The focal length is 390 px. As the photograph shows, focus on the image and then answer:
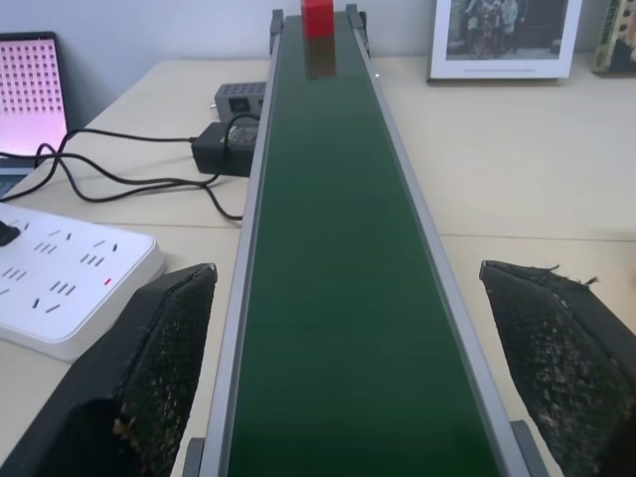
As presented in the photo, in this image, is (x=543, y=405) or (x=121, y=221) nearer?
(x=543, y=405)

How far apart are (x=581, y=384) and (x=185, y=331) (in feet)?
0.239

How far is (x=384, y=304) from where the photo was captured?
0.532 ft

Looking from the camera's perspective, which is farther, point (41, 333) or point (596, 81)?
point (596, 81)

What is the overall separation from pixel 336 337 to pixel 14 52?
891 mm

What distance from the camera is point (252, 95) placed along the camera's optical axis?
442 millimetres

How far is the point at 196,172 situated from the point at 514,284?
365mm

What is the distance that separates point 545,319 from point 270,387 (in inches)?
3.73

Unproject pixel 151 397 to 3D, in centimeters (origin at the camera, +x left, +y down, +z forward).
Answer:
(2.7, 2.6, 6.4)

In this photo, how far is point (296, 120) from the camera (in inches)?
11.74

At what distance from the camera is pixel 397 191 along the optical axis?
221 millimetres

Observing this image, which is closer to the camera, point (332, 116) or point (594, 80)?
point (332, 116)

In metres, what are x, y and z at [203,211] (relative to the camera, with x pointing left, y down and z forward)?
(0.103, -0.026, 0.352)

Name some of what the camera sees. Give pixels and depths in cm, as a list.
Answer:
- white power strip (70, 288): 25.3 cm

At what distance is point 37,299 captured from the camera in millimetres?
247

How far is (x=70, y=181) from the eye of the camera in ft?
1.290

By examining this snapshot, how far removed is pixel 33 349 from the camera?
242 mm

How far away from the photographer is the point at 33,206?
0.379 meters
